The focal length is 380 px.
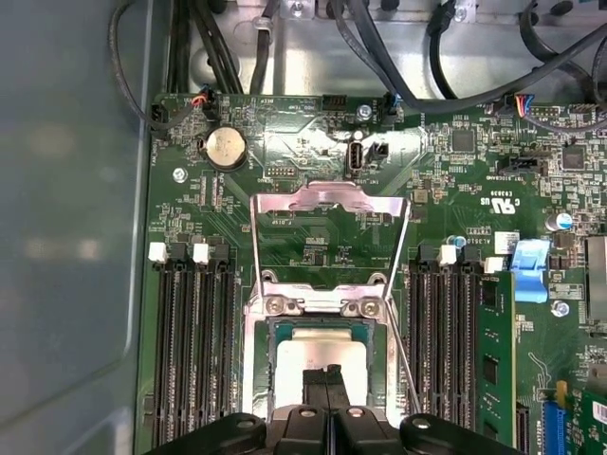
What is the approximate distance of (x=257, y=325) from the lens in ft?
0.609

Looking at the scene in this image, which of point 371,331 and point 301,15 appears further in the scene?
point 301,15

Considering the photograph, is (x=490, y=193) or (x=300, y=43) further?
(x=300, y=43)

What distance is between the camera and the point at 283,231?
191 millimetres

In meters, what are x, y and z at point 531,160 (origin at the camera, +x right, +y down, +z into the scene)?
(0.115, -0.035, 0.186)

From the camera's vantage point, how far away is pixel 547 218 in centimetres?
19.1

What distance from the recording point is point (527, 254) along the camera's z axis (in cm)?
18.4

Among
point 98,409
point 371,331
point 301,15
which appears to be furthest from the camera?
point 301,15

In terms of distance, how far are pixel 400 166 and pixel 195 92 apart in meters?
0.122

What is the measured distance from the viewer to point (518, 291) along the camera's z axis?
18.3cm

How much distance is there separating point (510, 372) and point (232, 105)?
18.0 centimetres

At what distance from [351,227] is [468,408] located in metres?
0.104

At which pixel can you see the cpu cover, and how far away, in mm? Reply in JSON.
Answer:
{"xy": [328, 201], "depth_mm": 142}

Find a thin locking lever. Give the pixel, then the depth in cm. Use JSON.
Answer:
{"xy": [405, 365], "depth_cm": 18.3}

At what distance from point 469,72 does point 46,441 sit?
0.256 m

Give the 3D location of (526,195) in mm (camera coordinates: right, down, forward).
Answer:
(116, -18, 193)

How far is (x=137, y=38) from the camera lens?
17.9 cm

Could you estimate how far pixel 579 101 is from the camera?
21.0 cm

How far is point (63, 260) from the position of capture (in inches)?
5.08

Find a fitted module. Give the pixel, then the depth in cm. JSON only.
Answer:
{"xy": [496, 369], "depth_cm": 16.5}
